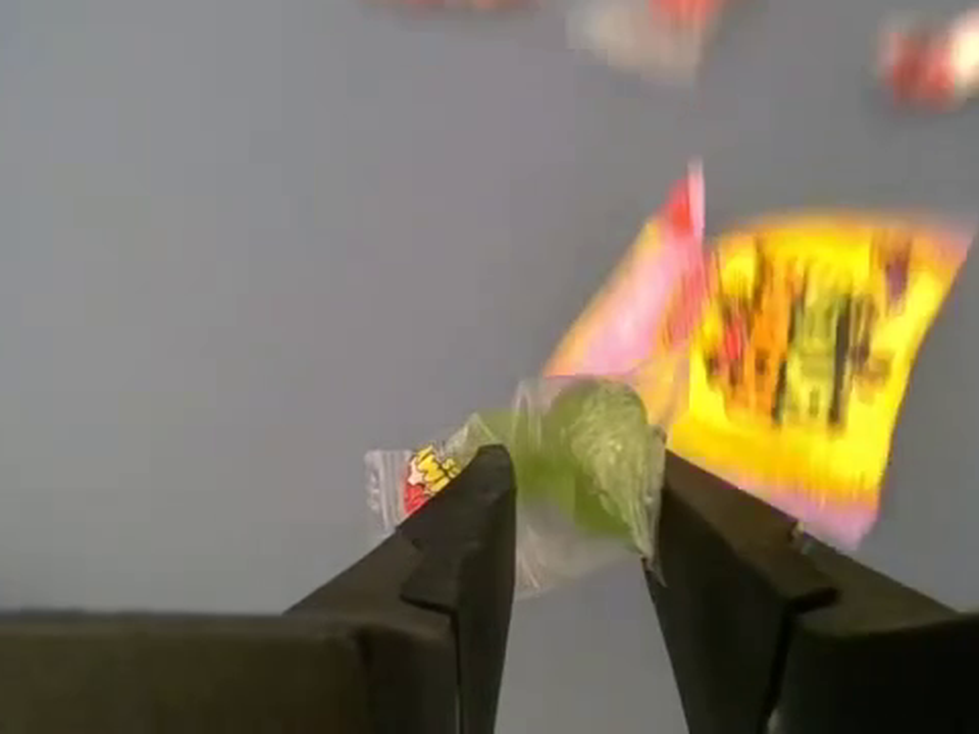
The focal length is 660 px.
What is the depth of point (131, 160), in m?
0.213
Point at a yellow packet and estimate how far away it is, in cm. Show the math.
Pixel: (829, 284)
Endpoints: (699, 317), (904, 387)
Size in the image = √((904 - 699)² + (387 - 317)²) = 217 px
Physical size ≈ 4.6 cm
Distance = focal length · physical size / size in the image = 660 · 4.6 / 217 = 14.0 cm
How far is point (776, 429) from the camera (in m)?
0.143
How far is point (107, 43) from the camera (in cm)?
22.5
